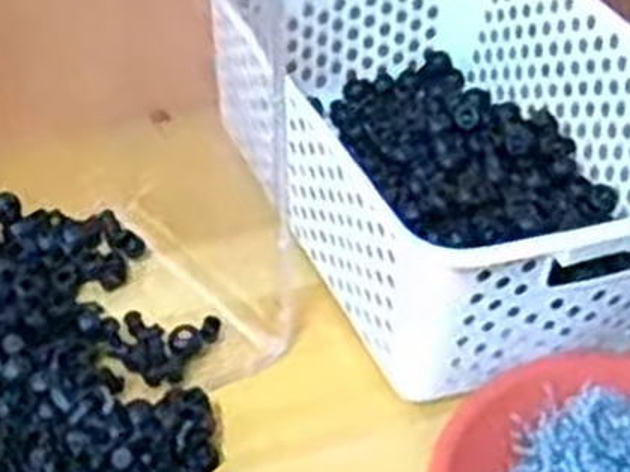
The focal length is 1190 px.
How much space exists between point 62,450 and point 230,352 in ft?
0.380

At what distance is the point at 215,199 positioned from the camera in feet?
2.496

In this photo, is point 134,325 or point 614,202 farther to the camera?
point 614,202

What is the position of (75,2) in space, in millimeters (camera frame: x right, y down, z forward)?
(-140, -137, 685)

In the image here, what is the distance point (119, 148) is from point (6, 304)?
178mm

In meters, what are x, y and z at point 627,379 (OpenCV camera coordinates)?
(0.150, 0.070, 0.593)

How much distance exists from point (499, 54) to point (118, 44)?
24.0 centimetres

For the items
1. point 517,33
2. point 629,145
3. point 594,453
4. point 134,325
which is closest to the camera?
point 594,453

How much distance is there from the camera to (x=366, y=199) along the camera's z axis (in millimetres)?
552

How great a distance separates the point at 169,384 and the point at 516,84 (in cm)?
31.1

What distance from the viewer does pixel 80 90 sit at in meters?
0.708

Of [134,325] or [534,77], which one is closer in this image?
[134,325]

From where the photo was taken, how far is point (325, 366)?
61.6cm

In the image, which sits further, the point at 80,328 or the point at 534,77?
the point at 534,77

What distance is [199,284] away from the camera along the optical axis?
2.080 feet

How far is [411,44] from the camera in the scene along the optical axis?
0.797 metres

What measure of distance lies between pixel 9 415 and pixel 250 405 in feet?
0.402

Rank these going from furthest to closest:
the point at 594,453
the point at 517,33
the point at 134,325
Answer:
the point at 517,33, the point at 134,325, the point at 594,453

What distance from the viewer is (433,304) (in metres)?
0.554

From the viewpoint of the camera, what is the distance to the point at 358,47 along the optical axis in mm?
793

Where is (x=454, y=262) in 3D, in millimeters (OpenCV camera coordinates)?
(61, 12, 530)

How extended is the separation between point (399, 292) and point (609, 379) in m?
0.115

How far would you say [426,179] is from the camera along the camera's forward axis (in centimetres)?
69.6
